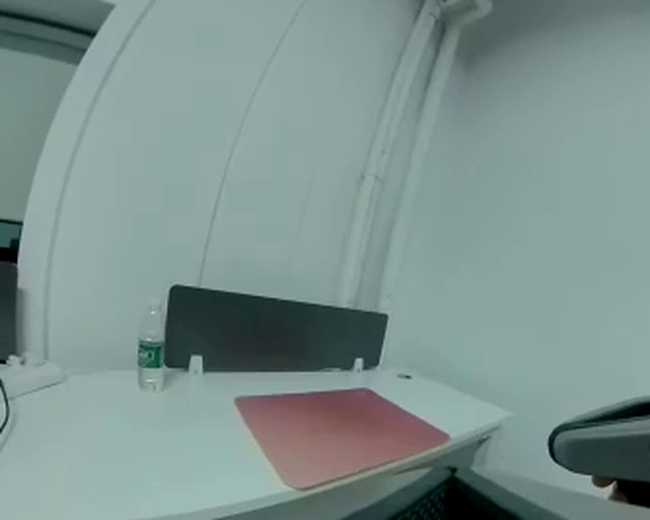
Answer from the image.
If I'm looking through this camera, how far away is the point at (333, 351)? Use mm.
Approximately 1106 mm.
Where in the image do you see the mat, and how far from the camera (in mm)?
(337, 431), 626 mm
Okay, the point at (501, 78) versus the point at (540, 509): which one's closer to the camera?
The point at (540, 509) is closer.
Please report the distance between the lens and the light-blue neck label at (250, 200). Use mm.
I don't see the light-blue neck label anywhere in the frame.
